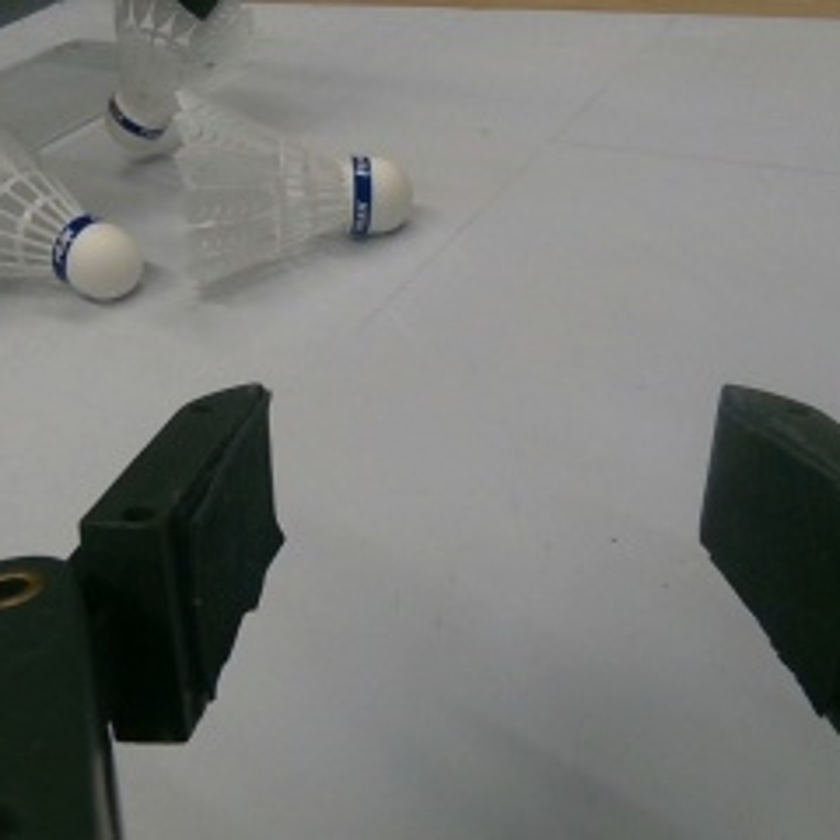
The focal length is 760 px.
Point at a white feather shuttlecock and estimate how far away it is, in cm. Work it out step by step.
Location: (274, 197)
Edges: (182, 188), (402, 170)
Size in the image = √((402 − 182)² + (188 − 170)²) = 221 px
Physical size ≈ 7.3 cm
Distance from the camera = focal length × physical size / size in the image = 760 × 7.3 / 221 = 25.1 cm
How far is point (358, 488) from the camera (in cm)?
18.4
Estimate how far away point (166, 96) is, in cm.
32.0
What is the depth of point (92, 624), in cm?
6.7
